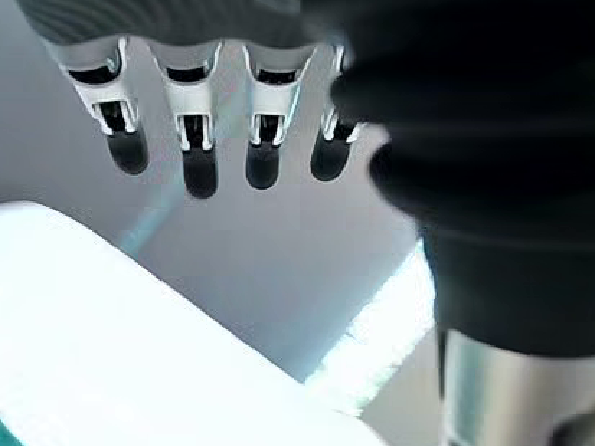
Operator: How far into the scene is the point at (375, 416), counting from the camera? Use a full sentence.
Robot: The distance from the camera to the point at (375, 416) is 112.2 cm.
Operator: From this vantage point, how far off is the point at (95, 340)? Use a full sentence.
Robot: Along the camera's viewing axis, the point at (95, 340) is 42.7 cm out.
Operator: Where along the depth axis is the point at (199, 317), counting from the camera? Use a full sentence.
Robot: Looking through the camera, the point at (199, 317) is about 72.9 cm away.
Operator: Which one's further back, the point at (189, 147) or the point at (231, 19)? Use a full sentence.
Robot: Comparing the point at (231, 19) and the point at (189, 147), the more distant object is the point at (189, 147).
